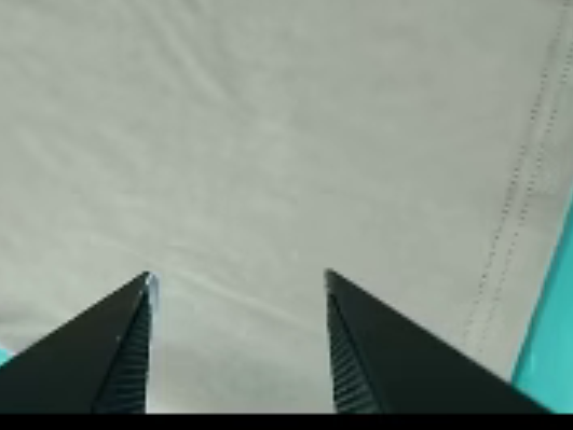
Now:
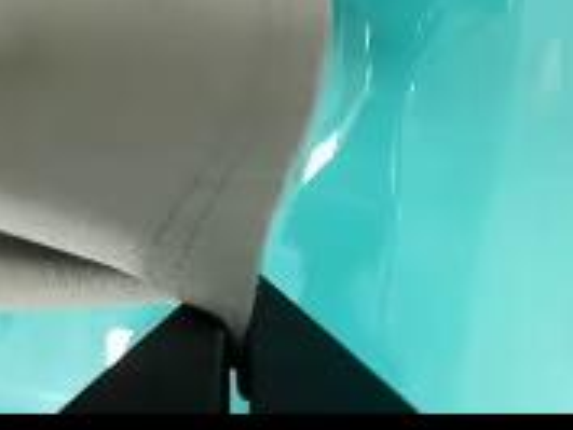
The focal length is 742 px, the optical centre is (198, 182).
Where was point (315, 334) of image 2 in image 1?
on the gripper
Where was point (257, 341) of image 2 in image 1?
on the gripper
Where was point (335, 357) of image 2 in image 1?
on the gripper
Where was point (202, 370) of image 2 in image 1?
on the gripper
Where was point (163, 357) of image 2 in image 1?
on the gripper
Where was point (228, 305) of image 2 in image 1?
on the gripper
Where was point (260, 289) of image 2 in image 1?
on the gripper
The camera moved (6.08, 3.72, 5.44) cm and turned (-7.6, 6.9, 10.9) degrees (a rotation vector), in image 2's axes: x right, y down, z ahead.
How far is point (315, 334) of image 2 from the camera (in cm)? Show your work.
Same point in image 1: it moves with the camera, so can't triangulate
Estimated depth: about 13.0 cm
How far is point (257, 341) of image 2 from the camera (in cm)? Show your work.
Same point in image 1: it moves with the camera, so can't triangulate
Estimated depth: about 13.1 cm
